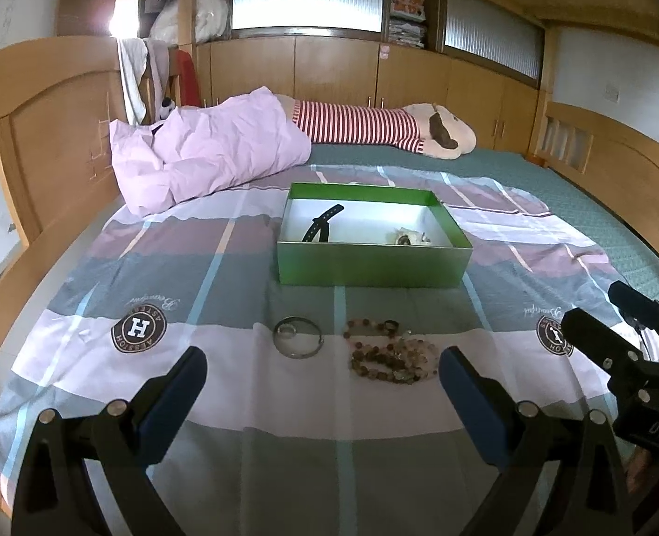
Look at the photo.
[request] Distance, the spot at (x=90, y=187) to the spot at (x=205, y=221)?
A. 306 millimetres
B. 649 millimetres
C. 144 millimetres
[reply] A.
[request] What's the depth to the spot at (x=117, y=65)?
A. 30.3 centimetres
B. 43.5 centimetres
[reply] B.
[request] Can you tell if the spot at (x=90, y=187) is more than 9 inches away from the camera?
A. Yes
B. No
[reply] A.
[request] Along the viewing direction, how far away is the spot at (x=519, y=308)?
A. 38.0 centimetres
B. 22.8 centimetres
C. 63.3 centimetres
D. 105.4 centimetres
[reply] A.
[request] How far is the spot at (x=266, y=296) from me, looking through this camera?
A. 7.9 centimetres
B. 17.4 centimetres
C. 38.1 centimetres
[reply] C.
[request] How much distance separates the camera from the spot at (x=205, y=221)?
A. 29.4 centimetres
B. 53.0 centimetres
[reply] B.
